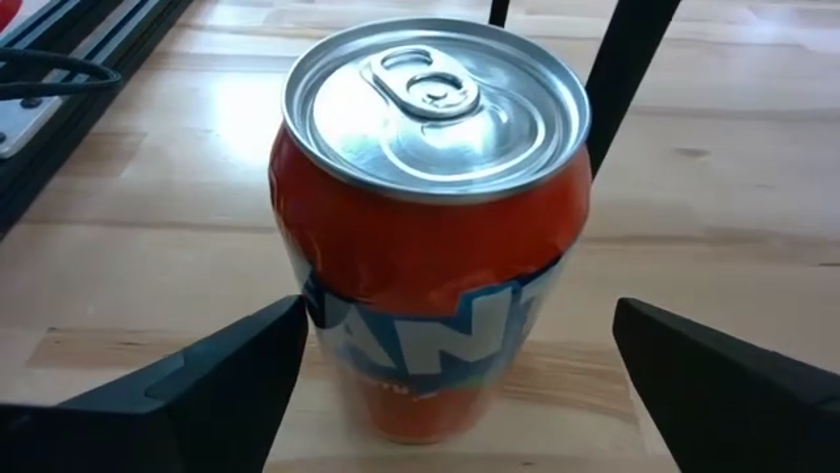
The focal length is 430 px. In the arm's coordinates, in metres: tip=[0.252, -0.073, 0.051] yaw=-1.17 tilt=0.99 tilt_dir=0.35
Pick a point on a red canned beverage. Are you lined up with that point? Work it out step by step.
Red canned beverage: pixel (429, 172)
Spot straight below the gripper: (462, 314)
Error right in the picture ≈ -0.012 m
Error up in the picture ≈ 0.004 m
Picture right, in the arm's axes = (cos(yaw), sin(yaw)) = (cos(-1.17), sin(-1.17)) = (0.390, -0.921)
Picture up, in the arm's axes = (-sin(yaw), cos(yaw)) = (0.921, 0.390)
Move = error right × picture right + error up × picture up = -0.012 × (0.390, -0.921) + 0.004 × (0.921, 0.390) = (-0.001, 0.013) m
New position = tip + move = (0.252, -0.073) + (-0.001, 0.013) = (0.251, -0.060) m
Distance to move = √((-0.001)² + 0.013²) = 0.013 m
Lined up (within 0.02 m)? 0.013 < 0.02, so yes
